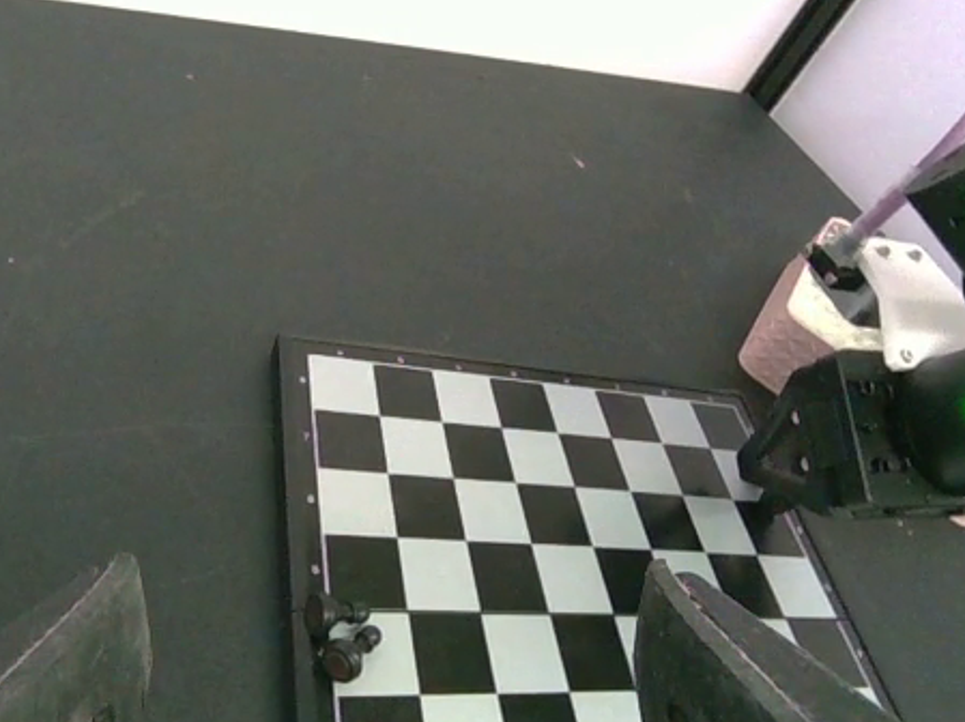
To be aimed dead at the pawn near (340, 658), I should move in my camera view down.
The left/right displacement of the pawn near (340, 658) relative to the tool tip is 0.020 m left.
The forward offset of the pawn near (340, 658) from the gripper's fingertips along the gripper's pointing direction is 0.144 m.
